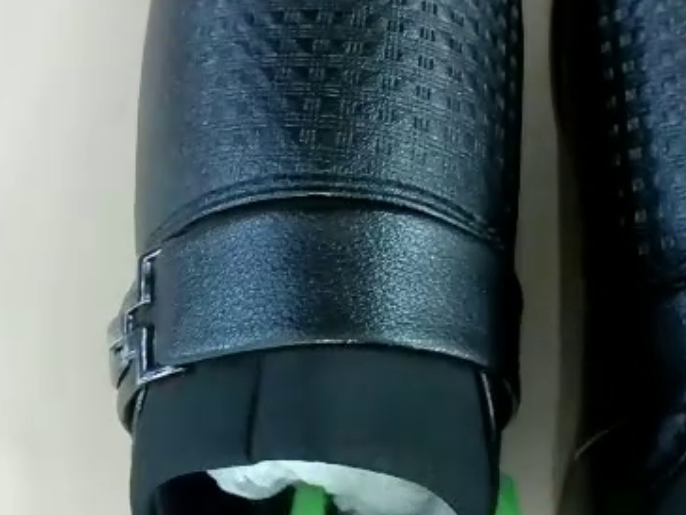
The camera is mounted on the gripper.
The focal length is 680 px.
**Depth of the spot at pixel (323, 63) from the viewer? Round it. Tell me briefly.**
About 0.11 metres.

**Which one's further back, the spot at pixel (372, 123) or the spot at pixel (27, 14)? Tell me briefly.**
The spot at pixel (27, 14), by depth.

**How far into the scene is the spot at pixel (178, 49), counting from the camera? Round it. Tell me briefly.**
Close to 0.12 metres.

**Check whether the distance from the camera to the spot at pixel (370, 44) is below 0.06 metres.**
No

**More than 0.06 metres between the camera and the spot at pixel (507, 131)?**
Yes

**what is distance of the spot at pixel (374, 336) to the camera
Round it. Answer in a sentence.**
I'd say 0.10 metres.

